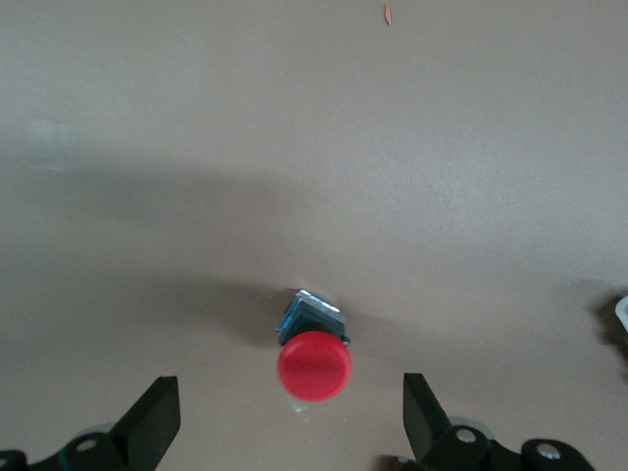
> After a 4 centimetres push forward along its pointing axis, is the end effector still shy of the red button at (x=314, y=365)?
no
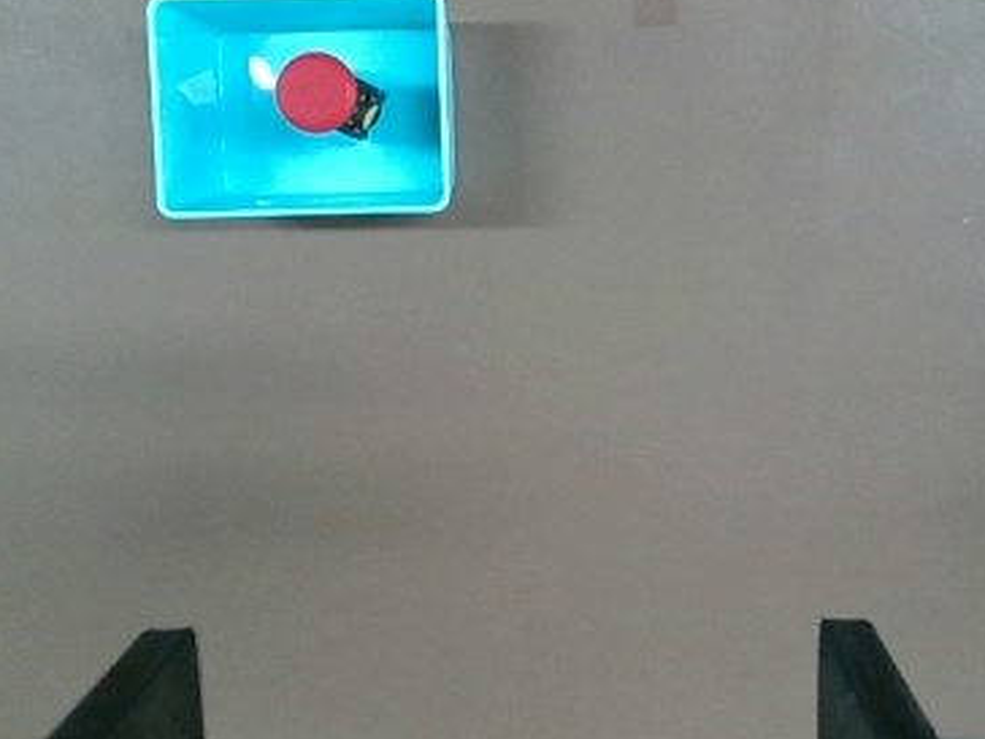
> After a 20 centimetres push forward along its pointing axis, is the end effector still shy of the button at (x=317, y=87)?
yes
